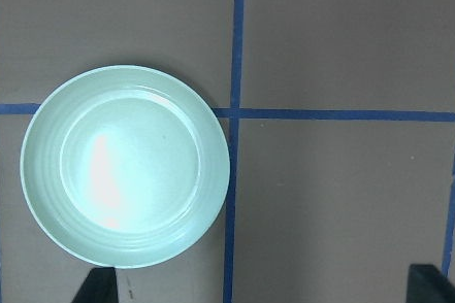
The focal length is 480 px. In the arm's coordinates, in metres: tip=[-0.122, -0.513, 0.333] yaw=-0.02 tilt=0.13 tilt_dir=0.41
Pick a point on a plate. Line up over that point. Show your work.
Plate: pixel (126, 164)
Where the gripper would land: (207, 150)
Gap right in the image: about -0.081 m
Gap up in the image: about -0.013 m
Image right, in the arm's axes = (cos(yaw), sin(yaw)) = (cos(-0.02), sin(-0.02)) = (1.000, -0.020)
Image up, in the arm's axes = (-sin(yaw), cos(yaw)) = (0.020, 1.000)
Move = gap right * image right + gap up * image up = -0.081 * (1.000, -0.020) + (-0.013) * (0.020, 1.000) = (-0.081, -0.011) m
Goal = tip + move = (-0.122, -0.513) + (-0.081, -0.011) = (-0.203, -0.524) m
Distance to move = sqrt((-0.081)^2 + (-0.011)^2) = 0.082 m
Already lined up (within 0.02 m)? 0.082 >= 0.02, so no
